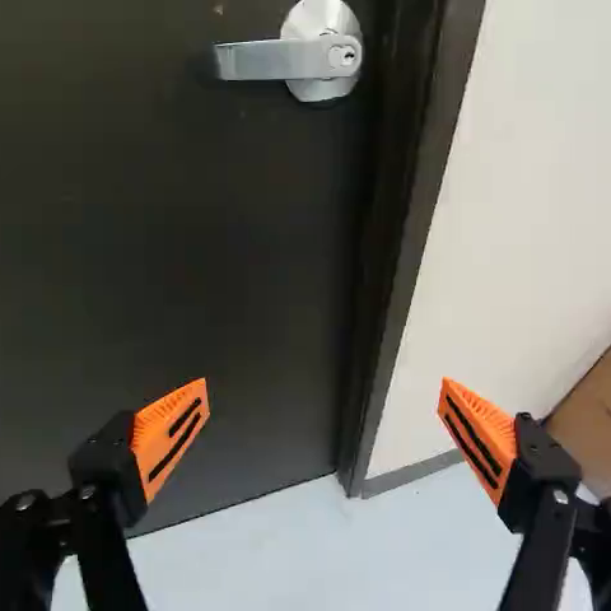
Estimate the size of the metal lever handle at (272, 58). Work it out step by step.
Actual size ≈ 12.3 cm
Opposite edges: (216, 60), (362, 55)
Size in the image = sqrt((362 - 216)^2 + (60 - 55)^2) = 146 px
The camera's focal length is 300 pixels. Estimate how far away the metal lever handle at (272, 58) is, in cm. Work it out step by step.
Depth = focal length * actual size / size in the image = 300 * 12.3 / 146 = 25.3 cm
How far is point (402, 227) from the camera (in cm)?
35.4
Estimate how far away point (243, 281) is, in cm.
43.0
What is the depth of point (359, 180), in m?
0.386
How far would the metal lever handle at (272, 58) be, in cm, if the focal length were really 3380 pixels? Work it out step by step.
Depth = focal length * actual size / size in the image = 3380 * 12.3 / 146 = 284.8 cm
